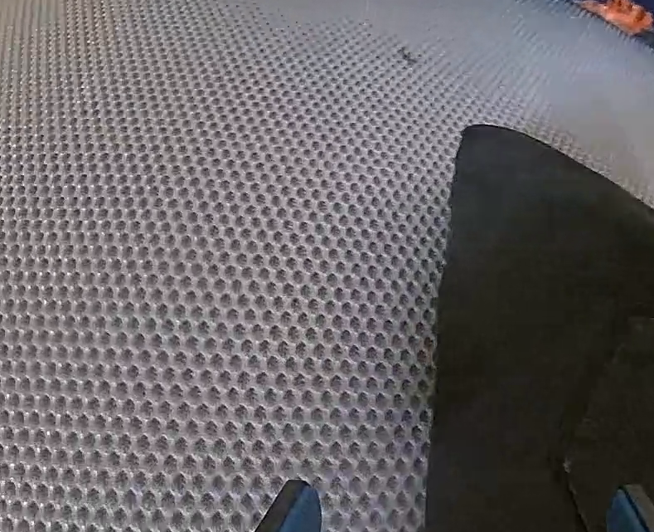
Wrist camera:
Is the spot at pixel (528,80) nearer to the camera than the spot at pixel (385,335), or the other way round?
the spot at pixel (385,335)

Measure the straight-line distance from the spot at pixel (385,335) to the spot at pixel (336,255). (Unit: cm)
4 cm

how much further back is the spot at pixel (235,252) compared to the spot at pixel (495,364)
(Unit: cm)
4 cm

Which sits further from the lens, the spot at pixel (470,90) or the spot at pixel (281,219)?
the spot at pixel (470,90)

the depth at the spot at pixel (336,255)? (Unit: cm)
19 cm

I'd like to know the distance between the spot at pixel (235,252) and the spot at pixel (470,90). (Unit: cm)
16 cm

